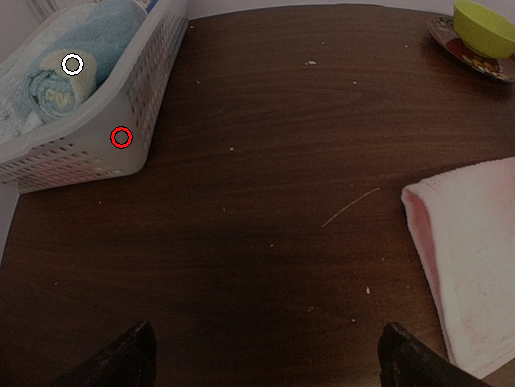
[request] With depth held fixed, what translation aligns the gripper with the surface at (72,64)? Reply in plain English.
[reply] The sideways and vertical offset from the gripper's axis to the surface at (72,64) is 11.6 cm to the left and 11.1 cm up.
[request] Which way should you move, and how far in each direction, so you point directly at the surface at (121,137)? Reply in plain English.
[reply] The horizontal and vertical correction to target the surface at (121,137) is 10.4 cm to the left and 5.7 cm up.
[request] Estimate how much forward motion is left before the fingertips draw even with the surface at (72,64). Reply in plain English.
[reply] Counting only the direction the gripper points, the surface at (72,64) is ahead of the jaw tips by 7.9 cm.
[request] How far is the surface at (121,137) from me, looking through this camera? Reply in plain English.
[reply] The surface at (121,137) has a depth from the camera of 17.1 cm.
